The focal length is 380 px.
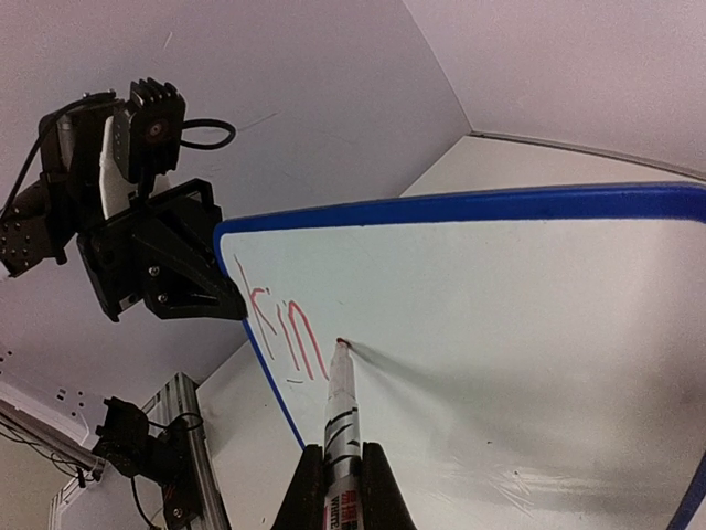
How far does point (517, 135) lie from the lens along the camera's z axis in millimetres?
621

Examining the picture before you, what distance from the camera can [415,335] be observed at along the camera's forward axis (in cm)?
11.3

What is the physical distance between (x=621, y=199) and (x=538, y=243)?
20mm

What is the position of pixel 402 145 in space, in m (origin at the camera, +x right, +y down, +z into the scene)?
(0.108, -0.228, 0.684)

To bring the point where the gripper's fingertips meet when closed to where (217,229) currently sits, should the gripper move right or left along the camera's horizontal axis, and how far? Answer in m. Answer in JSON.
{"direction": "left", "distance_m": 0.065}

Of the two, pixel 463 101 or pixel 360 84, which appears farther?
pixel 463 101

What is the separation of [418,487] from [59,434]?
2.510 feet

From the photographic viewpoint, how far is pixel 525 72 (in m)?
0.502

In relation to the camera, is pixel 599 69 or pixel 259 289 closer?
pixel 259 289

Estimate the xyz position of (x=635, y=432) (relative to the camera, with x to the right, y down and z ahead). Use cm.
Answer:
(7.4, 4.2, 7.0)

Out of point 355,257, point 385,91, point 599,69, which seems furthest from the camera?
point 385,91

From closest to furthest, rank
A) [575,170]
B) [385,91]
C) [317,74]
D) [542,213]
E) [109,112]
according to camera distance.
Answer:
1. [542,213]
2. [109,112]
3. [575,170]
4. [317,74]
5. [385,91]

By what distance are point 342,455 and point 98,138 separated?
10.49 inches

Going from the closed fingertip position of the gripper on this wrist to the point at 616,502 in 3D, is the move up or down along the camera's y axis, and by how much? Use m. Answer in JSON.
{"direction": "down", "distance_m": 0.021}

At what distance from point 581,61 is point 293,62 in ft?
1.443

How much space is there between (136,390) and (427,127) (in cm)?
74.7

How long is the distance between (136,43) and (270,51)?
21.4 cm

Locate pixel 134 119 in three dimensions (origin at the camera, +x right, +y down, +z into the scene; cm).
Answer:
(-10.4, -7.2, 15.8)

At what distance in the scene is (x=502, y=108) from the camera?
0.609 metres

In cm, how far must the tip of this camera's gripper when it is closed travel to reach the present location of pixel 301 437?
14.5

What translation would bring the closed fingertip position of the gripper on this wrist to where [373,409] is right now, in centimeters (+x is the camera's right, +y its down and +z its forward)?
(1.0, 0.8, 5.7)

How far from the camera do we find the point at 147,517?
447 millimetres

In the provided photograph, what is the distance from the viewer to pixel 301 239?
134mm

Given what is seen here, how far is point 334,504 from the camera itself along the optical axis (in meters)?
0.070

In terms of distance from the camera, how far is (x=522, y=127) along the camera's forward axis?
1.971 feet

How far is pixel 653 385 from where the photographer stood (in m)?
0.064

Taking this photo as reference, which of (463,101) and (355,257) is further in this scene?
(463,101)
